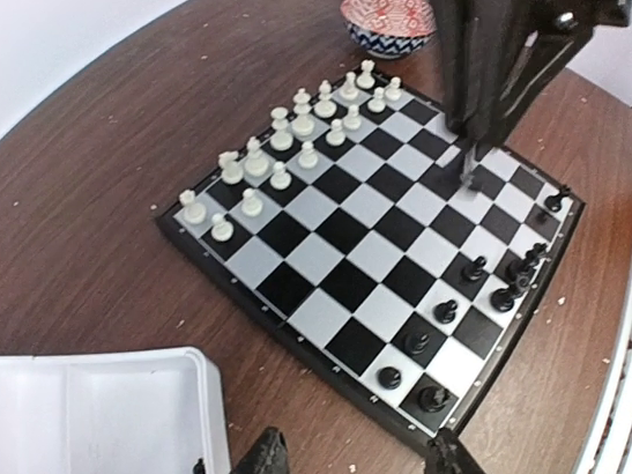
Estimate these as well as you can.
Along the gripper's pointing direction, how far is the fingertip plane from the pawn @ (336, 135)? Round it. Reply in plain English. 11 inches along the approach axis.
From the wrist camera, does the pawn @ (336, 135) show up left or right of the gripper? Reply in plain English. Left!
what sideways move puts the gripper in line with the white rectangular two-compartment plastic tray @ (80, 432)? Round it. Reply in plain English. 8 inches left or so.
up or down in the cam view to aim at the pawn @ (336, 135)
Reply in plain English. Shift up, then it points at the pawn @ (336, 135).
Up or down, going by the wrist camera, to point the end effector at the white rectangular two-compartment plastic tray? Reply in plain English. Shift down.
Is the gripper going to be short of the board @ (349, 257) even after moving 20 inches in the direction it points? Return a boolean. false
